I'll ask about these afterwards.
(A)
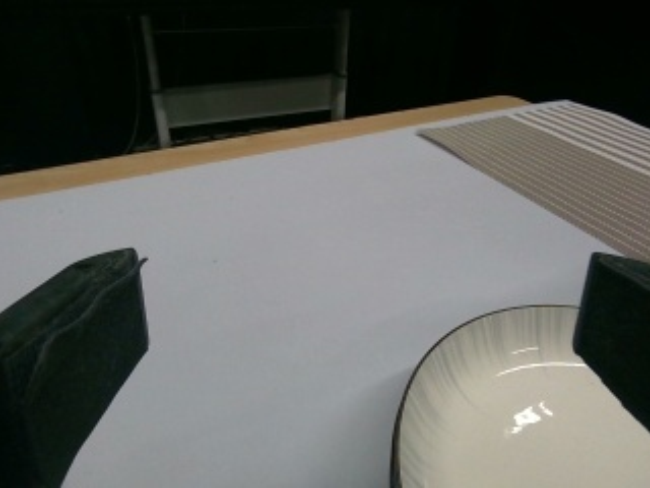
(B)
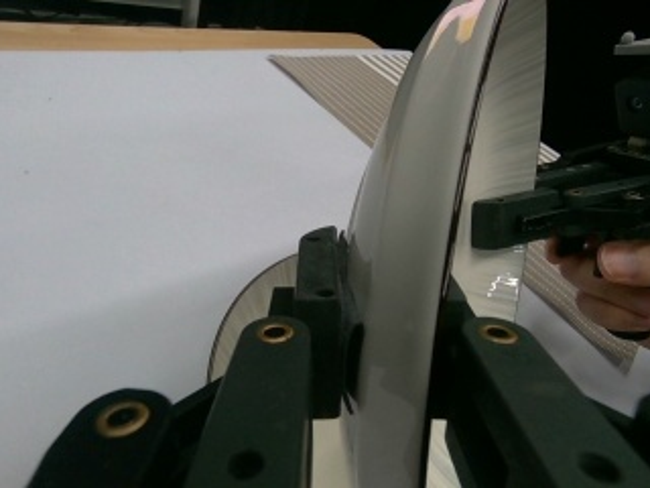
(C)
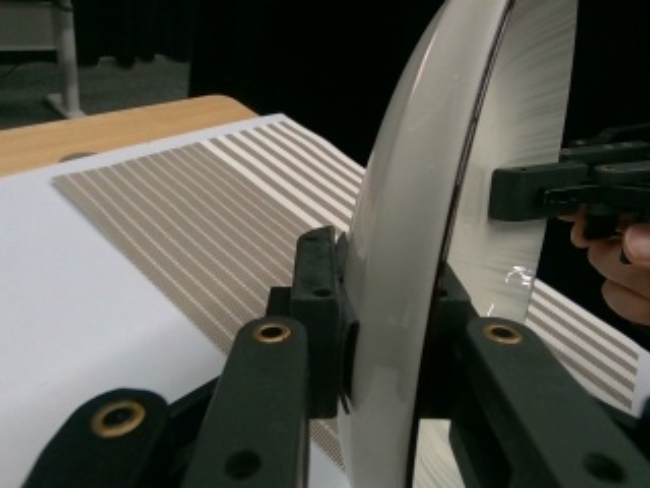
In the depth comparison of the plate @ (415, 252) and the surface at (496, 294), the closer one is the plate @ (415, 252).
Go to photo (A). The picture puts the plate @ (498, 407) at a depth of 0.210m.
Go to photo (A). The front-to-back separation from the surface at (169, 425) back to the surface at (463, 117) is 0.362m.
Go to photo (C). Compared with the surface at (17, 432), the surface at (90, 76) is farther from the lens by 1.659m.
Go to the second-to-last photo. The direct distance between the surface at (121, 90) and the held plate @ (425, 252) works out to 0.374m.
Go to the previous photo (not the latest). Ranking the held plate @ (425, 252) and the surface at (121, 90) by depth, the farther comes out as the surface at (121, 90).
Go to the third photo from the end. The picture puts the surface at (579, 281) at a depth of 0.311m.
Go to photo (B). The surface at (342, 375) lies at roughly 0.083m from the camera.
